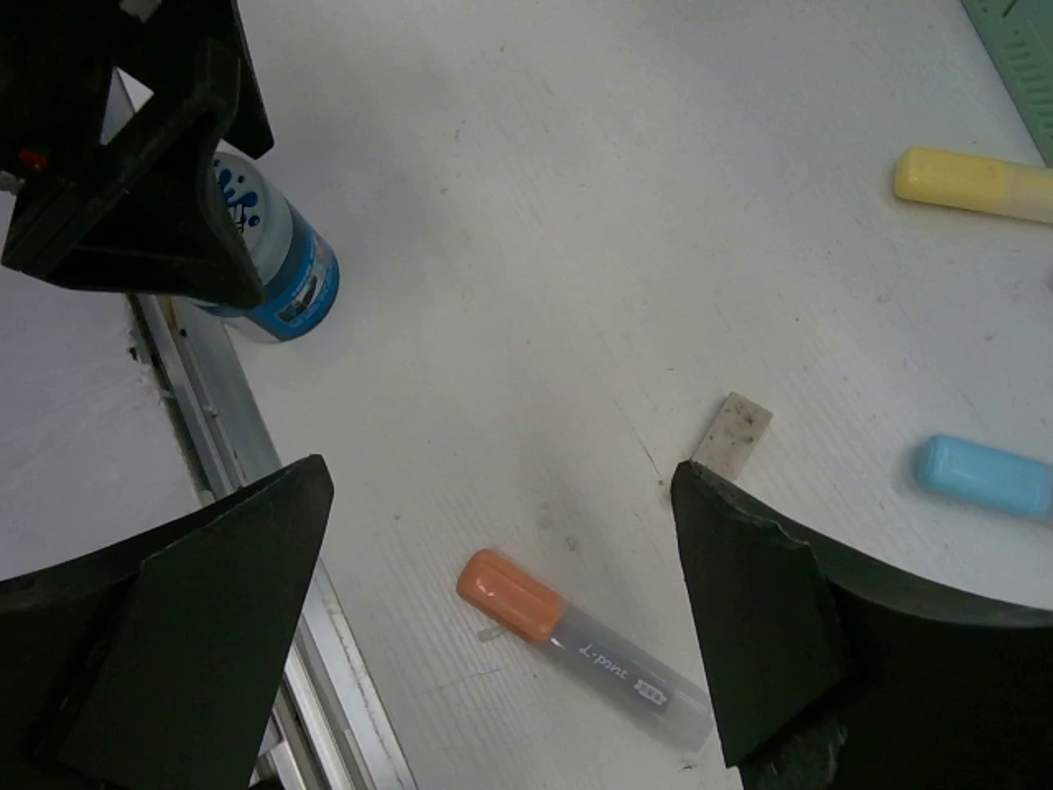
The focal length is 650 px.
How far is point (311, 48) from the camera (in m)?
0.369
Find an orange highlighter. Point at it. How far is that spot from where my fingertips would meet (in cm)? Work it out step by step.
Where the fingertips would meet: at (499, 476), depth ≈ 14.9 cm
Orange highlighter: at (499, 588), depth ≈ 26.9 cm
Ahead = object depth - fingertip depth = 26.9 - 14.9 = 12.0 cm
Right of the fingertips ≈ -0.5 cm
Down from the fingertips ≈ 6.0 cm
Straight-line distance = √(ahead² + right² + down²) = √(12.0² + (-0.5)² + 6.0²) = 13.4 cm
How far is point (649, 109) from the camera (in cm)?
33.1
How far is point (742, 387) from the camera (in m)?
0.292
